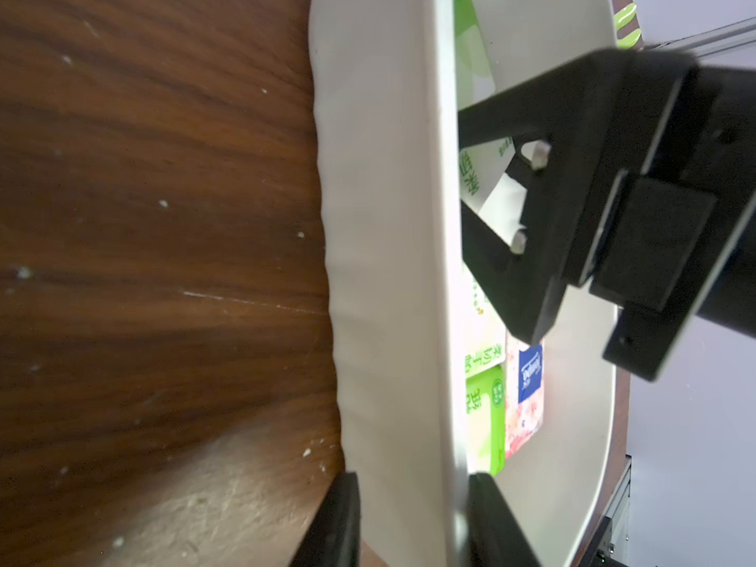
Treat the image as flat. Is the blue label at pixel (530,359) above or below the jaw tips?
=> The blue label at pixel (530,359) appears above the jaw tips in the image.
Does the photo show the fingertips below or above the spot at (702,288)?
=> In the photo, the fingertips are below the spot at (702,288).
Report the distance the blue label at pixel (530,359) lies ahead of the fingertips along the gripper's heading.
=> About 9.2 centimetres, forward only.
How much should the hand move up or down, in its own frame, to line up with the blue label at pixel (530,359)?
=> The TCP, moving up or down in the gripper frame to center on the blue label at pixel (530,359), needs to go 3.9 centimetres down.
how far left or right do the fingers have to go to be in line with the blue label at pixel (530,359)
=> 6.1 centimetres to the right or so.
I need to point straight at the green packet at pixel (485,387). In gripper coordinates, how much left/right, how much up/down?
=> It's 2.9 centimetres to the right and 2.7 centimetres down in the gripper's frame.
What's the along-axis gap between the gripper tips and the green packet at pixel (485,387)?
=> Estimated 5.9 centimetres.
